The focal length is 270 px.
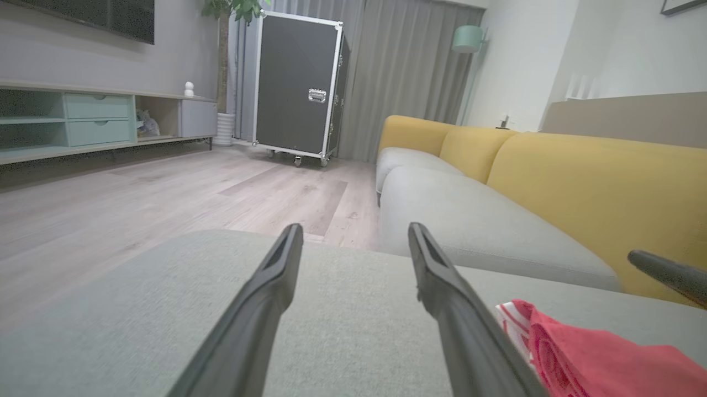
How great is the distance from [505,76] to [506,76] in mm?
24

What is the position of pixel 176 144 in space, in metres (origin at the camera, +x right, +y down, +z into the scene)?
(-1.800, -0.669, 2.711)

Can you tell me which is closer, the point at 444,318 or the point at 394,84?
the point at 444,318

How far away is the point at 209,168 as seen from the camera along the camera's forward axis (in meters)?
2.105

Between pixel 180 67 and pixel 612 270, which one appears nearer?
pixel 612 270

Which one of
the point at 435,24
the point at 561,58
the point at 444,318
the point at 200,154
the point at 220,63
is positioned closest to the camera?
the point at 444,318

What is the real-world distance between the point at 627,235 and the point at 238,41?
4.087m

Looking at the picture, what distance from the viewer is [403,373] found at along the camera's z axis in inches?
9.13

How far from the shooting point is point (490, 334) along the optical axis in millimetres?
60

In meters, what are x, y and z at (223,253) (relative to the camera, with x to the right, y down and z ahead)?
(-0.185, 0.063, 0.384)

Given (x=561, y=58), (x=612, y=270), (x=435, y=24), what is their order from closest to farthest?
(x=612, y=270)
(x=561, y=58)
(x=435, y=24)

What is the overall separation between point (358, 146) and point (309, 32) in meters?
1.611

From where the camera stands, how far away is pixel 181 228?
45.65 inches

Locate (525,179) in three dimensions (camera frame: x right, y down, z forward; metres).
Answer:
(0.804, -0.144, 1.244)

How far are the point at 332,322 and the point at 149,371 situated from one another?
6.19 inches

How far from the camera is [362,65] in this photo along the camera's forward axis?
3.403 metres

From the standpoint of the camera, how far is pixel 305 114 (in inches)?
99.16

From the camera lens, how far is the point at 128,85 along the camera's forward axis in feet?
6.699

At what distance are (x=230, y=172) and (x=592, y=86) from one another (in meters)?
2.494

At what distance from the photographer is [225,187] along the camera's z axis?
1770 mm

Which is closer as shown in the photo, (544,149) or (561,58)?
(544,149)

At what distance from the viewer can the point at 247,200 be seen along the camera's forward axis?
1606 millimetres

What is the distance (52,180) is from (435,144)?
2.881 meters
